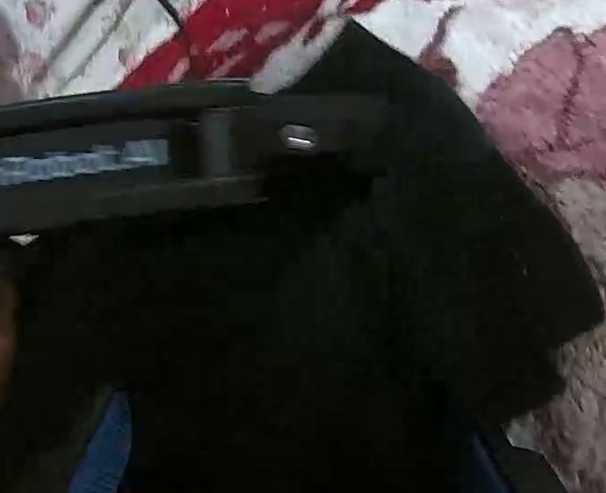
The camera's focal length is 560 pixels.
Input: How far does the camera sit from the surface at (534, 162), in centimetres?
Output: ~13.1 cm.
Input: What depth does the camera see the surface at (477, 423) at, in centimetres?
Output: ~9.5 cm.
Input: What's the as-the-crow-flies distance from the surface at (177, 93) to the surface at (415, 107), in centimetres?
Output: ~7.3 cm.
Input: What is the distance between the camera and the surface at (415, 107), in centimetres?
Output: ~13.6 cm.
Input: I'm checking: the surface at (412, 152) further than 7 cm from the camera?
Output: Yep.
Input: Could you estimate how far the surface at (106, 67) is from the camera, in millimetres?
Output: ~447 mm.
